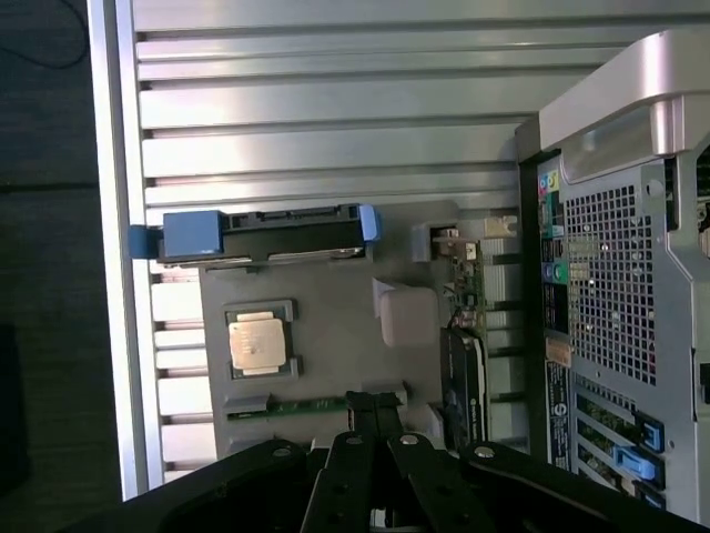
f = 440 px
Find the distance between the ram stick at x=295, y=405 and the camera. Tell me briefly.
Approximately 34.9 cm.
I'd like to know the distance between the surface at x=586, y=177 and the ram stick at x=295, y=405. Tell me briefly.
About 27.0 cm.
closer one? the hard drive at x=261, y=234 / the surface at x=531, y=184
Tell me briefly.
Looks like the hard drive at x=261, y=234.
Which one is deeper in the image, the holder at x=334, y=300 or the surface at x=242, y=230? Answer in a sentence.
The holder at x=334, y=300 is more distant.
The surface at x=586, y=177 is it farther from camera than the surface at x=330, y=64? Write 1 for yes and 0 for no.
0
